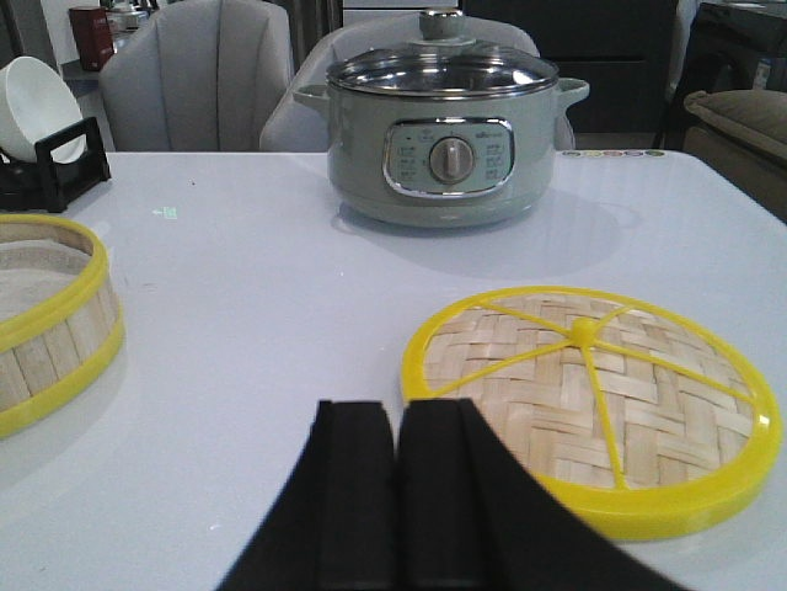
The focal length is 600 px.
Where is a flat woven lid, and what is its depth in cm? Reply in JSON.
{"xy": [590, 399], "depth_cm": 33.2}
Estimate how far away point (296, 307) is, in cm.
48.9
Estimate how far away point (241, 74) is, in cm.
148.2
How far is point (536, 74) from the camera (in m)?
0.614
